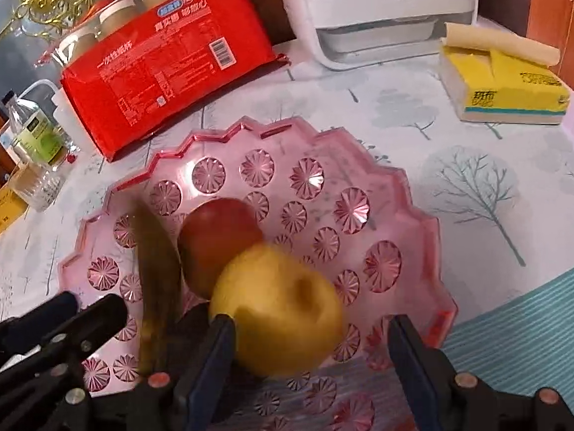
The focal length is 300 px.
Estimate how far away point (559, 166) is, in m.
0.220
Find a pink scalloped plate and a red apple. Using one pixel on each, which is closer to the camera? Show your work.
Pink scalloped plate: pixel (261, 131), depth ≈ 21.7 cm
Red apple: pixel (216, 241), depth ≈ 19.4 cm
Compare the depths: 19.4 < 21.7
Closer: red apple
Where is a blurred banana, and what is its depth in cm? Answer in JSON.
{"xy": [156, 286], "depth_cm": 19.7}
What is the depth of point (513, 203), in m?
0.214
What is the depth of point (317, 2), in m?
0.258
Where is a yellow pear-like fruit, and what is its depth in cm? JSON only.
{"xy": [281, 311], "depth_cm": 14.9}
